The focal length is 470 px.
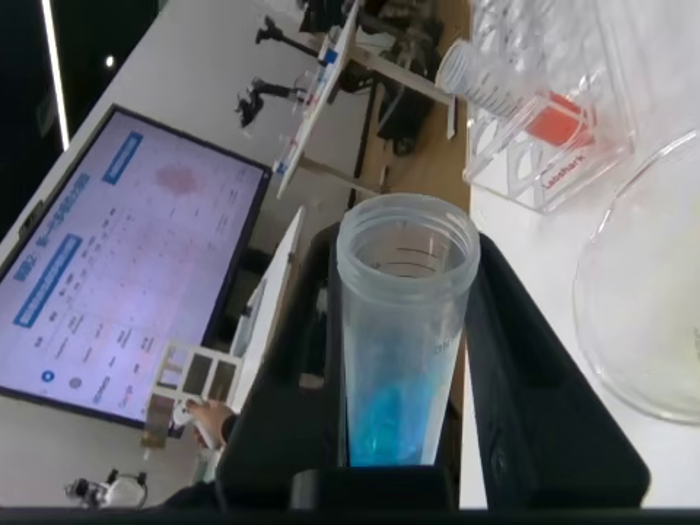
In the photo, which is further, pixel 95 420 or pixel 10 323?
pixel 95 420

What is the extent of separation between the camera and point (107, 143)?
3.002m

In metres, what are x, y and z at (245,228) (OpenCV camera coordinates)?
(-0.690, -0.227, 3.147)

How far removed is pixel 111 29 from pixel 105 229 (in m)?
2.511

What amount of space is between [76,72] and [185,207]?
217.2 cm

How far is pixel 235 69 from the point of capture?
4264mm

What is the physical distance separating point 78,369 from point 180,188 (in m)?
1.259

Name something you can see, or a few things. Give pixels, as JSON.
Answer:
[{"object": "tube", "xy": [404, 343]}, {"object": "beaker", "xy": [697, 285]}]

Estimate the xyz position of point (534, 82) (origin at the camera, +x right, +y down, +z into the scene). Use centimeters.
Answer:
(11.3, -11.0, 28.4)

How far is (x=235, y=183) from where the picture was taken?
10.776 feet

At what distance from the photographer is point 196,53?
13.740ft

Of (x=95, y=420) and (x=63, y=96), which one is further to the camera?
(x=63, y=96)

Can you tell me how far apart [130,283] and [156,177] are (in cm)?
75.2

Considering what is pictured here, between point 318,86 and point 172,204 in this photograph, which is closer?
point 318,86

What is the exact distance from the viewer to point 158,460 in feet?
8.848

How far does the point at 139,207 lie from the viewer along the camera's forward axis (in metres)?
2.918

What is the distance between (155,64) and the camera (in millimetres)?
3989

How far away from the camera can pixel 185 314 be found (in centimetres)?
277.4
